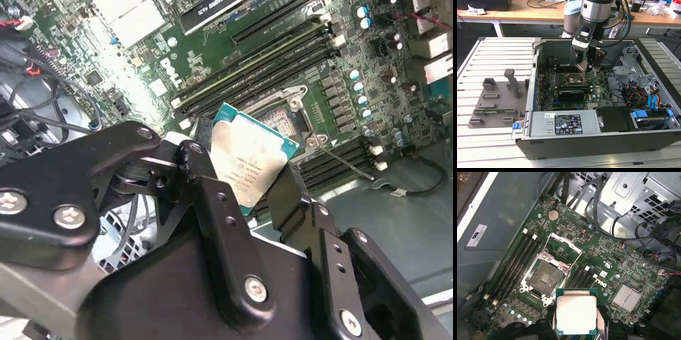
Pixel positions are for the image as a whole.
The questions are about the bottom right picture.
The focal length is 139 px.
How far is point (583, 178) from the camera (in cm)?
27.1
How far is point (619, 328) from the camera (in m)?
0.096
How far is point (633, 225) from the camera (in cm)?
29.2
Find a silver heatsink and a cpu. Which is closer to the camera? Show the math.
Silver heatsink: pixel (626, 297), depth ~ 27.4 cm
Cpu: pixel (576, 313), depth ~ 14.4 cm
Comparison: 14.4 < 27.4
Answer: cpu
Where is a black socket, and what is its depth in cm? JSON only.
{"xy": [544, 275], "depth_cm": 27.9}
